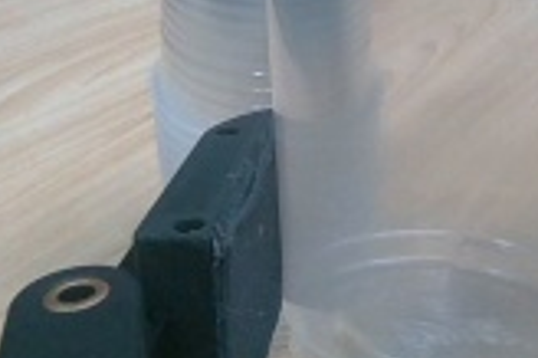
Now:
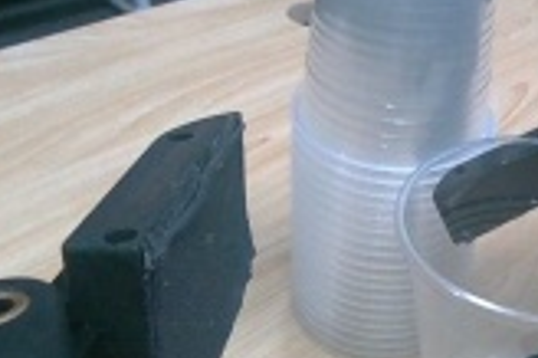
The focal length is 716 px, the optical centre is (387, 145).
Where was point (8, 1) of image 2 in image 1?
out of view
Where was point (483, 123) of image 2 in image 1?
[367, 85]
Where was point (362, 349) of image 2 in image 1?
hidden
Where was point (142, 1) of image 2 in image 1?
out of view
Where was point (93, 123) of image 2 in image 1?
out of view
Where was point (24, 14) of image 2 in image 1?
out of view
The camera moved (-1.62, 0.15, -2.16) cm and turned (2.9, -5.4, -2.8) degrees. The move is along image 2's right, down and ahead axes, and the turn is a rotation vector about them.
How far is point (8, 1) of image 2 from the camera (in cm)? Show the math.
Match in image 1: out of view, so can't triangulate
Estimated depth ≈ 193.9 cm
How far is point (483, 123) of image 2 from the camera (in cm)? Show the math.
Match in image 1: (367, 85)
Lens distortion: small
With the camera's turn undone = (367, 85) rotated by (-2.9, 5.4, 2.8) degrees = (437, 122)
Parallax in x = 437 - 483 = -46 px
Pixels from centre = 437 - 387 = 50 px
Depth = (focal length × move right - pixels from centre × move ahead) / parallax = (716 × (-1.62) - 50 × (-2.16)) / (-46) = (-1159.92 - (-108)) / (-46) = -1051.92 / (-46) = 22.9 cm
